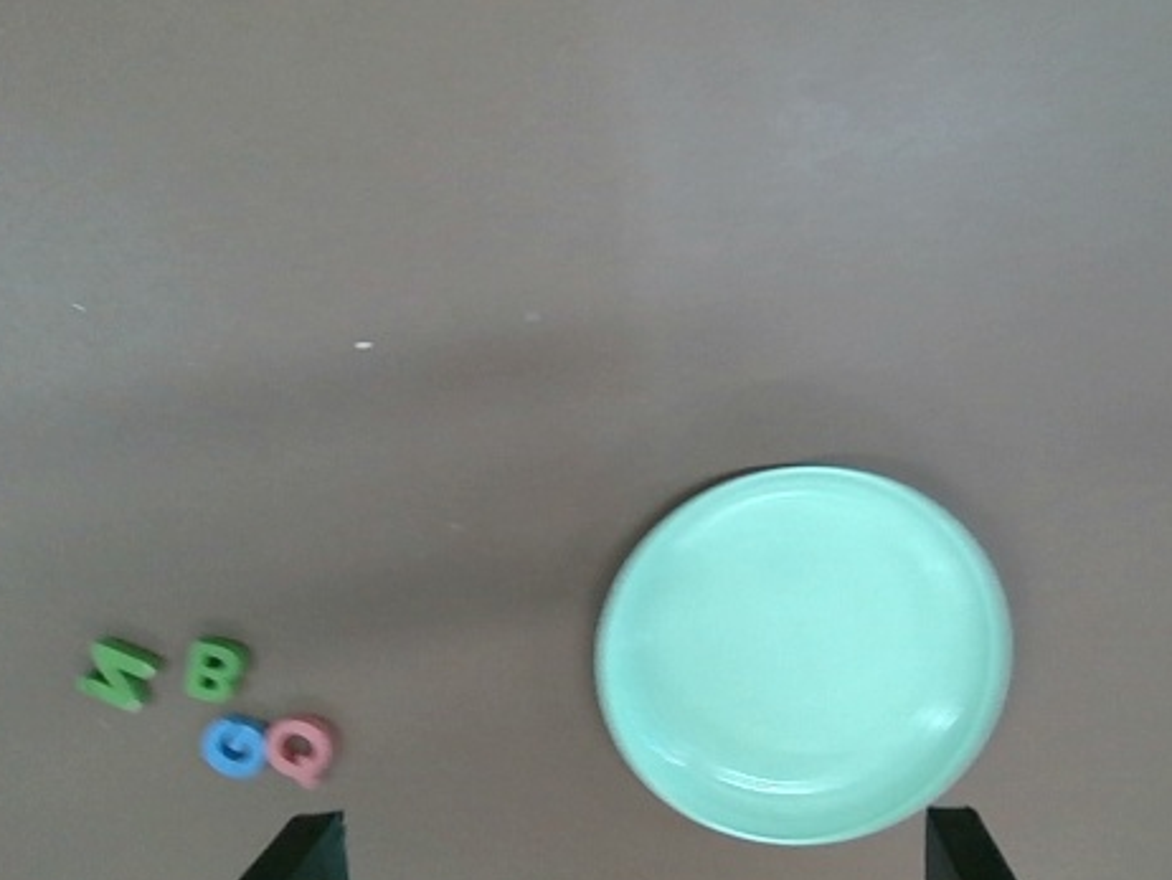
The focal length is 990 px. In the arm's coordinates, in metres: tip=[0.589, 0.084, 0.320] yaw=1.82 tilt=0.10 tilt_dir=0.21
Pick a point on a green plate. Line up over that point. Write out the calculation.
Green plate: at (805, 650)
Spot straight below the gripper: (673, 453)
Error right in the picture ≈ 0.066 m
Error up in the picture ≈ -0.102 m
Picture right, in the arm's axes = (cos(yaw), sin(yaw)) = (cos(1.82), sin(1.82)) = (-0.247, 0.969)
Picture up, in the arm's axes = (-sin(yaw), cos(yaw)) = (-0.969, -0.247)
Move = error right · picture right + error up · picture up = 0.066 · (-0.247, 0.969) + (-0.102) · (-0.969, -0.247) = (0.083, 0.089) m
Goal = tip + move = (0.589, 0.084) + (0.083, 0.089) = (0.672, 0.173) m
Length of the move = √(0.083² + 0.089²) = 0.122 m
Lined up already (within 0.02 m)? 0.122 ≥ 0.02, so no
